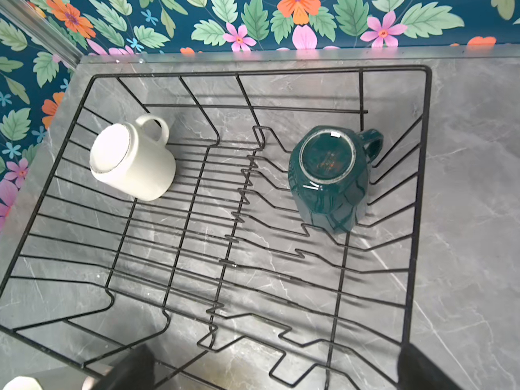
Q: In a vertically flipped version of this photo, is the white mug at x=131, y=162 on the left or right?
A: left
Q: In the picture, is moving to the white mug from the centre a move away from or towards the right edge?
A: away from
